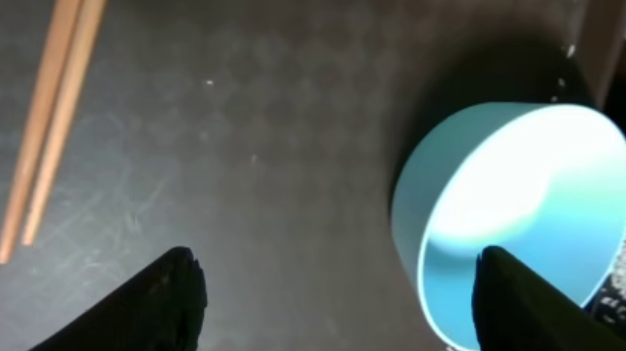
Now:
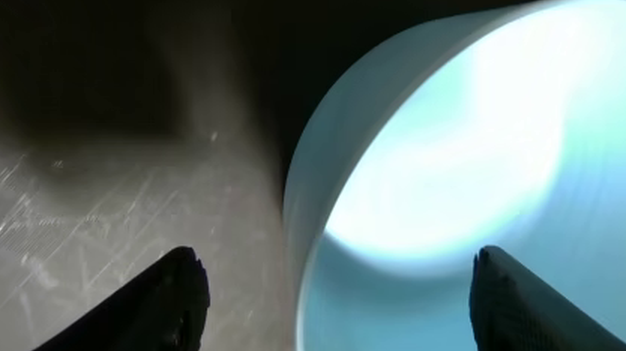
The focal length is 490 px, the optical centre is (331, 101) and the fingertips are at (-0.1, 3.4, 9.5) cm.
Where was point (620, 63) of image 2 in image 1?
[584, 144]
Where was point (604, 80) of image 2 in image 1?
[574, 153]
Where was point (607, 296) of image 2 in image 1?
[564, 277]
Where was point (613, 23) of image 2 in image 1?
[579, 123]
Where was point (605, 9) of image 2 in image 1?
[577, 113]
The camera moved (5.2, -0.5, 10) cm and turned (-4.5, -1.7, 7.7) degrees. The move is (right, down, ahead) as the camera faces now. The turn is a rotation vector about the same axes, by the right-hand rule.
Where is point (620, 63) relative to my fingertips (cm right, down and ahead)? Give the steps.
In image 1: (584, 144)
Lens distortion: small, but the shift is too small to rely on once the turn is undone
Depth by eye ≈ 12.8 cm
Right of the camera = (x - centre x) · depth / focal length = (620 - 331) · 12.8 / 490 = 7.5 cm
Down from the camera = (y - centre y) · depth / focal length = (63 - 101) · 12.8 / 490 = -1.0 cm
From the fingertips = (right, down, depth) - fingertips = (7.5, -1.0, 12.8) - (-0.1, 3.4, 9.5) = (7.6, -4.4, 3.3) cm
Is that point where the fingertips would close? no
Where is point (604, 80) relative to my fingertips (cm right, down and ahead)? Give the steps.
In image 1: (574, 153)
Lens distortion: small, but the shift is too small to rely on once the turn is undone
Depth by eye ≈ 13.7 cm
Right of the camera = (x - centre x) · depth / focal length = (604 - 331) · 13.7 / 490 = 7.6 cm
Down from the camera = (y - centre y) · depth / focal length = (80 - 101) · 13.7 / 490 = -0.6 cm
From the fingertips = (right, down, depth) - fingertips = (7.6, -0.6, 13.7) - (-0.1, 3.4, 9.5) = (7.7, -4.0, 4.2) cm
Is that point where the fingertips would close? no
